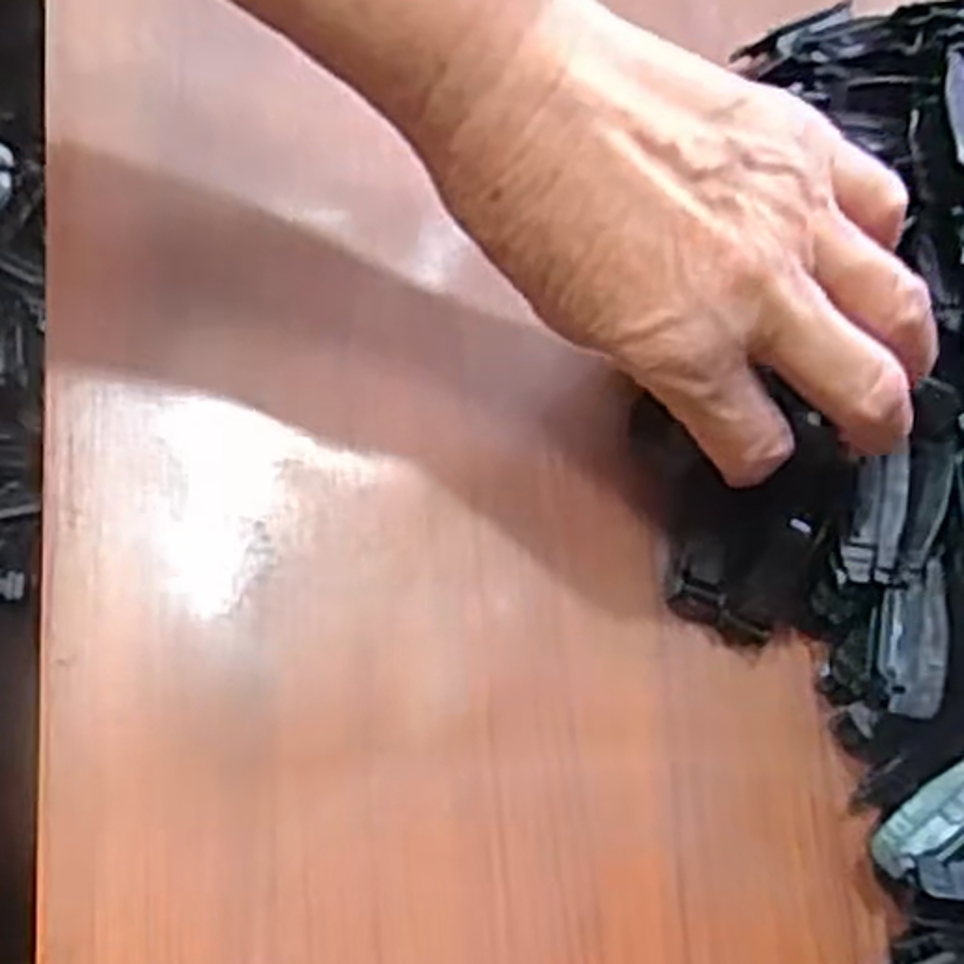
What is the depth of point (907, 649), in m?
0.336
